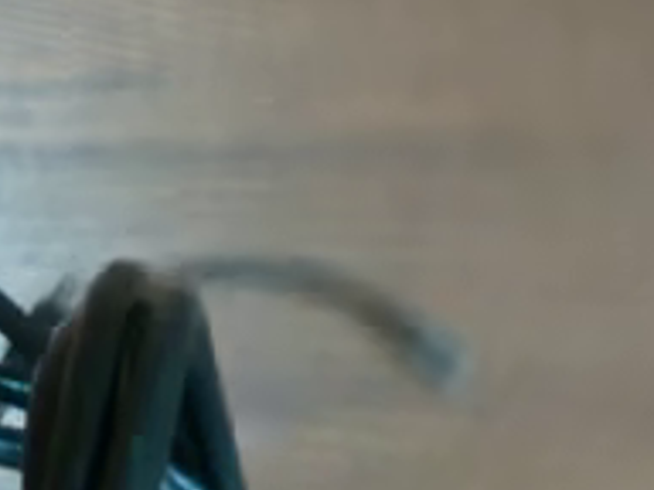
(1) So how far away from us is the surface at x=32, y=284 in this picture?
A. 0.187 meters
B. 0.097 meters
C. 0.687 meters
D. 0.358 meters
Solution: D
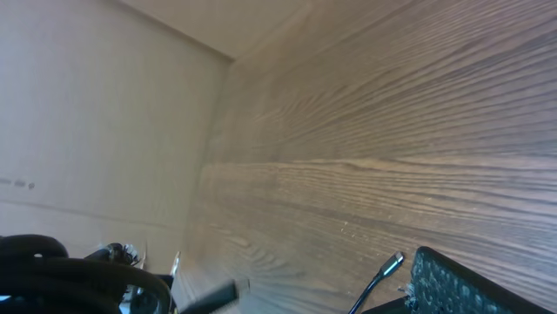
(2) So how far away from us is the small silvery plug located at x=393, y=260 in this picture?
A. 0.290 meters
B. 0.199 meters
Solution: A
